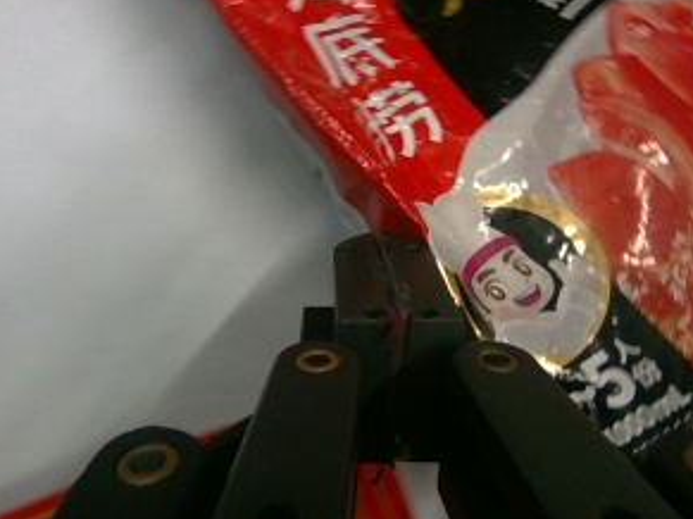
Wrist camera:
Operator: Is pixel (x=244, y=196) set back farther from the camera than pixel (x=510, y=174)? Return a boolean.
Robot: true
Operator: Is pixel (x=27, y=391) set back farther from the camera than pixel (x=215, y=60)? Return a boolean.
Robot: false
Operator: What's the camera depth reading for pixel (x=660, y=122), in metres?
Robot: approx. 0.094 m
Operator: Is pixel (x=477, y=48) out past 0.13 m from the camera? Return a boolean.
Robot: false
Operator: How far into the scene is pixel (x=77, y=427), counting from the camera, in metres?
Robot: approx. 0.110 m
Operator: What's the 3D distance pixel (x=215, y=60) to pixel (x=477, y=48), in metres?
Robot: approx. 0.070 m
